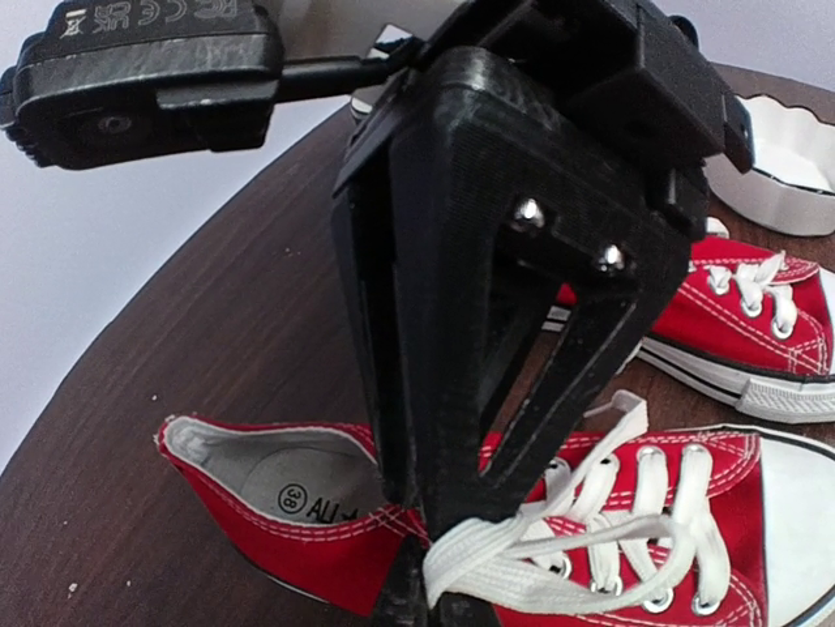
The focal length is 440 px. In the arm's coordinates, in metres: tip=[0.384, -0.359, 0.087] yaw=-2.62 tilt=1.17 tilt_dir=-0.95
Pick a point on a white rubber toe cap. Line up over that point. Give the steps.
White rubber toe cap: pixel (799, 464)
Going straight down, the gripper lands at: (478, 592)
Error right in the image ≈ 0.115 m
Error up in the image ≈ 0.013 m
Image right, in the arm's axes = (cos(yaw), sin(yaw)) = (cos(-2.62), sin(-2.62)) = (-0.867, -0.498)
Image up, in the arm's axes = (-sin(yaw), cos(yaw)) = (0.498, -0.867)
Move = error right × image right + error up × image up = 0.115 × (-0.867, -0.498) + 0.013 × (0.498, -0.867) = (-0.093, -0.069) m
Goal = tip + move = (0.384, -0.359) + (-0.093, -0.069) = (0.291, -0.428) m
Distance to move = √((-0.093)² + (-0.069)²) = 0.116 m
Already lined up (within 0.02 m)? 0.116 ≥ 0.02, so no
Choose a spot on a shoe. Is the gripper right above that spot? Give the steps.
Shoe: pixel (744, 333)
Going straight down, the gripper lands at: (478, 592)
Error right in the image ≈ 0.116 m
Error up in the image ≈ 0.069 m
Image right, in the arm's axes = (cos(yaw), sin(yaw)) = (cos(-2.62), sin(-2.62)) = (-0.867, -0.498)
Image up, in the arm's axes = (-sin(yaw), cos(yaw)) = (0.498, -0.867)
Move = error right × image right + error up × image up = 0.116 × (-0.867, -0.498) + 0.069 × (0.498, -0.867) = (-0.066, -0.118) m
Goal = tip + move = (0.384, -0.359) + (-0.066, -0.118) = (0.318, -0.477) m
Distance to move = √((-0.066)² + (-0.118)²) = 0.135 m
Lined up (within 0.02 m)? 0.135 ≥ 0.02, so no
